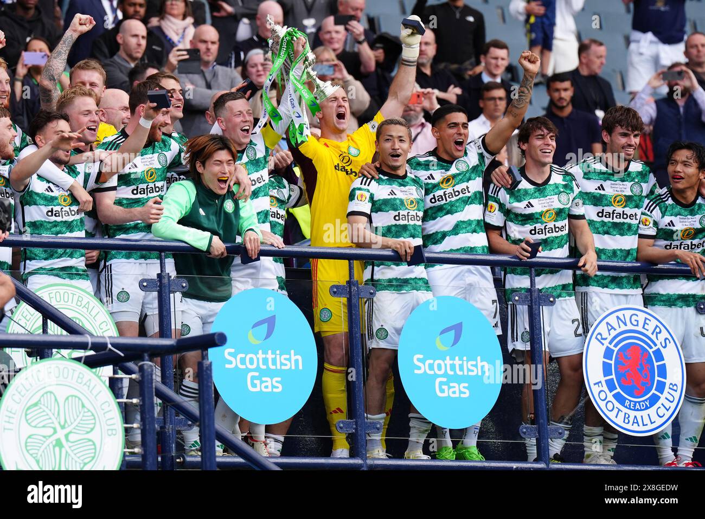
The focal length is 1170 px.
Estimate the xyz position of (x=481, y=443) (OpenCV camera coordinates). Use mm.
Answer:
(768, 1094, 6945)

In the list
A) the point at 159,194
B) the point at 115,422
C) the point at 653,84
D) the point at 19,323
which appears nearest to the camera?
the point at 115,422

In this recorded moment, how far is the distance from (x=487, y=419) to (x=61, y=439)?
3007mm

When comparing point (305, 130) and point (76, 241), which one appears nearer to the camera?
point (76, 241)

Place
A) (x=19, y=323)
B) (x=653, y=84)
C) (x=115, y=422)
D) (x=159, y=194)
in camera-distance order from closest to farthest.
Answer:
(x=115, y=422), (x=19, y=323), (x=159, y=194), (x=653, y=84)

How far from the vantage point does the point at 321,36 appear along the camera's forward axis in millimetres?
10906

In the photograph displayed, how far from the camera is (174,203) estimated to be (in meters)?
6.78

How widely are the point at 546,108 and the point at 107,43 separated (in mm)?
4790

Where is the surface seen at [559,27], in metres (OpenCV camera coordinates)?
(2.31, -2.57, 13.01)

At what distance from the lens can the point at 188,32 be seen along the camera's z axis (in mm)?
10734

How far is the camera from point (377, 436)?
266 inches

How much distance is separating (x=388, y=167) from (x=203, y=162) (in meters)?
1.27

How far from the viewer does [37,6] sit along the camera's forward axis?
10633 mm

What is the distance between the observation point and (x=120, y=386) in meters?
5.00

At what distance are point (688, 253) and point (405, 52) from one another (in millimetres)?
2450

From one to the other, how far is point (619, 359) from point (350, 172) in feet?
7.16

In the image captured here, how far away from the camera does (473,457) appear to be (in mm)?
6898

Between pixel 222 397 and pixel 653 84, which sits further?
pixel 653 84

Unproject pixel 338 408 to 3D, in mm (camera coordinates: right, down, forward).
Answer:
(-79, 851, 6676)

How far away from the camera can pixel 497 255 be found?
7.13 meters

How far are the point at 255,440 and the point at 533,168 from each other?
2.71 metres

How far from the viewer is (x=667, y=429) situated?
732 centimetres
